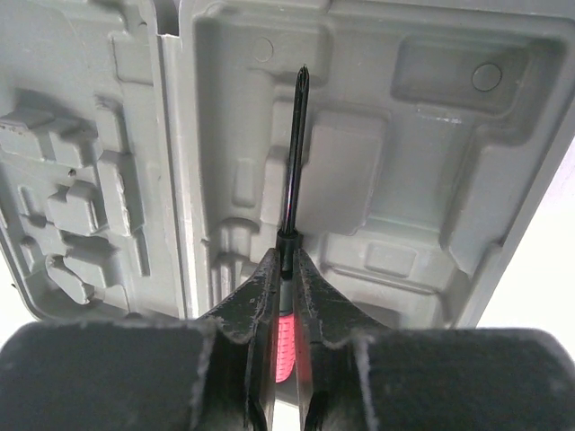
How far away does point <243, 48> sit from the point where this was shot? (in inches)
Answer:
4.7 in.
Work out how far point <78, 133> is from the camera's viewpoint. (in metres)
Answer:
Its depth is about 0.161 m.
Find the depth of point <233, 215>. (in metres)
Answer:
Point <233, 215> sits about 0.158 m away.
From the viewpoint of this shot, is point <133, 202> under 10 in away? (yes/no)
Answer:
Yes.
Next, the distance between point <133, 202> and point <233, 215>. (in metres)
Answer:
Looks like 0.055 m.
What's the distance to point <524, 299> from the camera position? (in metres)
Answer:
0.152 m from the camera.
